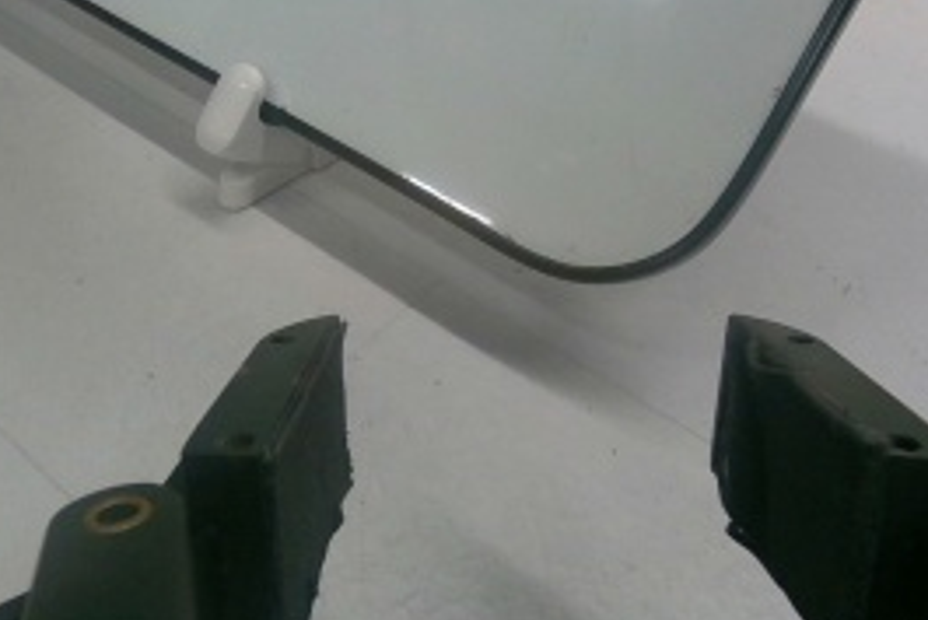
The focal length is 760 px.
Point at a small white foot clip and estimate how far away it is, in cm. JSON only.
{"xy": [267, 155], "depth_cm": 19.0}
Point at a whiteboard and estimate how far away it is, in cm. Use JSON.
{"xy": [562, 61], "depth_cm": 15.4}
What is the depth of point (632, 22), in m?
0.149
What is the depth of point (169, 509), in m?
0.067
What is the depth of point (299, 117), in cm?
17.8
